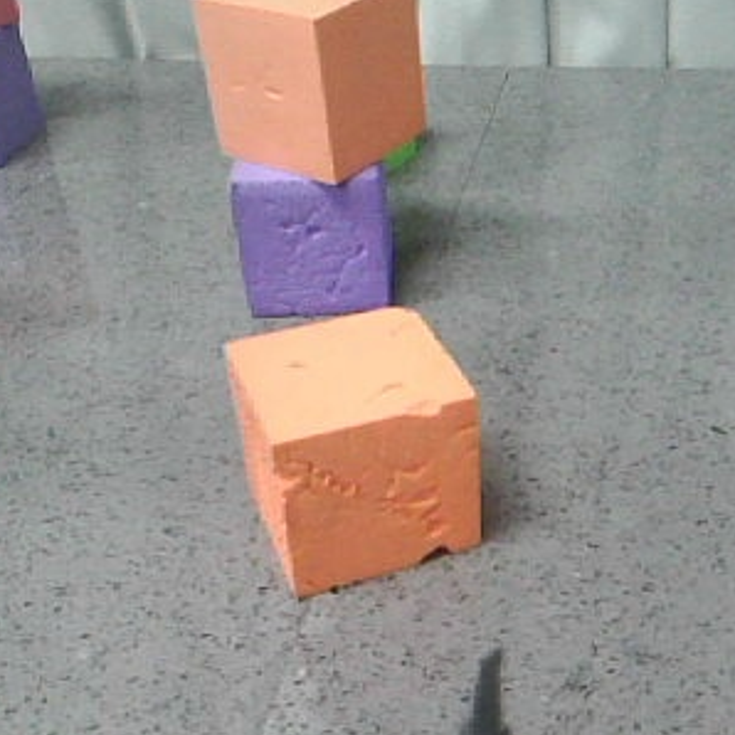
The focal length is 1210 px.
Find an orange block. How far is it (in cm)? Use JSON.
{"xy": [356, 408], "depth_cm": 34.8}
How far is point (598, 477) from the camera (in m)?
0.415
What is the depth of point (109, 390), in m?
0.470
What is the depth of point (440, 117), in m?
0.666
